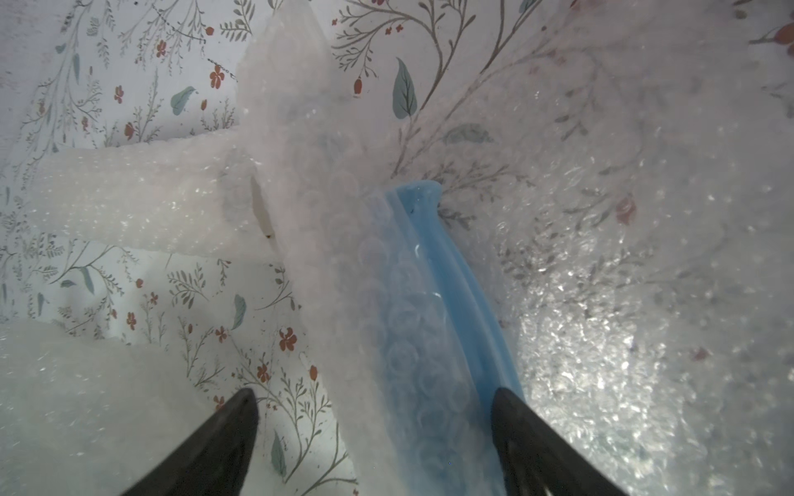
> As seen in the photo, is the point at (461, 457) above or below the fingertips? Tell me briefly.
In the photo, the point at (461, 457) is below the fingertips.
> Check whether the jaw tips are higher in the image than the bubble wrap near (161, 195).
No.
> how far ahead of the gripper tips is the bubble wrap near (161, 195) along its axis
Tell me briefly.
0.094 m from the fingertips.
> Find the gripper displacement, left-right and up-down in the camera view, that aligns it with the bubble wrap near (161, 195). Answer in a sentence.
The offset is 0.125 m to the left and 0.040 m up.
